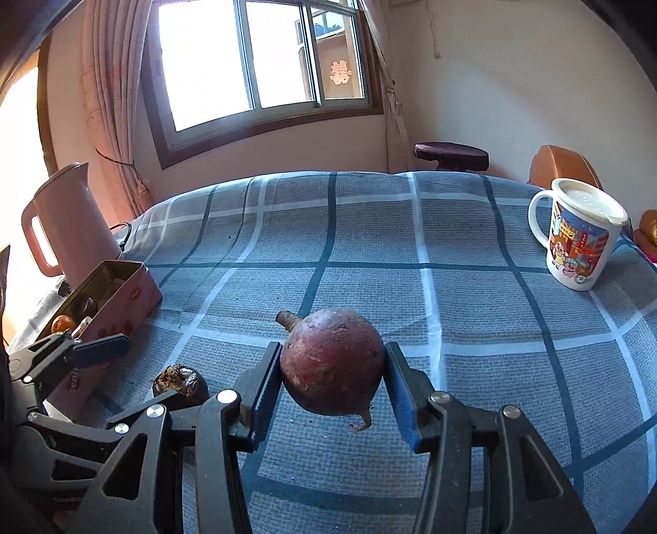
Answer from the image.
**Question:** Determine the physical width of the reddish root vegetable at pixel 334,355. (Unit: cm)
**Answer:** 4.1 centimeters

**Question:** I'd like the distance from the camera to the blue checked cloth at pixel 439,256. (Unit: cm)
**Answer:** 24.9 centimeters

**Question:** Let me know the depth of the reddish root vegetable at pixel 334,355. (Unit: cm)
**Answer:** 9.1 centimeters

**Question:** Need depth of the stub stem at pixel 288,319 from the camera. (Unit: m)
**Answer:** 0.127 meters

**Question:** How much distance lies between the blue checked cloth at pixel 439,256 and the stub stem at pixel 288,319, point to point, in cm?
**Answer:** 18.8 centimeters

